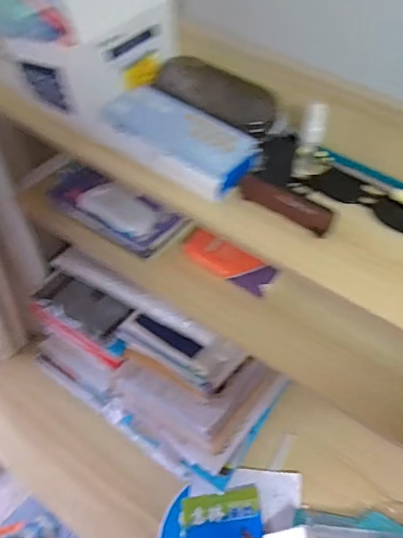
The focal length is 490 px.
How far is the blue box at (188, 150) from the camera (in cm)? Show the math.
Opposite edges: (104, 105), (244, 175)
Actual span ≈ 18.4 cm
Apparent span = √((244 - 104)² + (175 - 105)²) = 157 px
Distance = focal length × actual span / apparent span = 490 × 18.4 / 157 = 57.4 cm
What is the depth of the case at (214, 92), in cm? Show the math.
Opposite edges: (162, 64), (275, 120)
Actual span ≈ 15.7 cm
Apparent span = √((275 - 162)² + (120 - 64)²) = 126 px
Distance = focal length × actual span / apparent span = 490 × 15.7 / 126 = 61.1 cm
